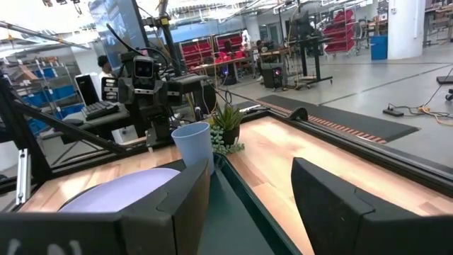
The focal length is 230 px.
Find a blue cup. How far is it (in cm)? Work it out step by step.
Position in the image: (191, 135)
Edges: (180, 151), (211, 147)
Size in pixels = sqrt((211 - 180)^2 + (151 - 147)^2) = 31 px
Actual size: about 6.8 cm
Distance from the camera = focal length * actual size / size in pixels = 230 * 6.8 / 31 = 50.5 cm
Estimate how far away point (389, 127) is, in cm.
222.8
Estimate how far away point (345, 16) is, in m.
4.36
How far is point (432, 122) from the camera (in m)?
2.13
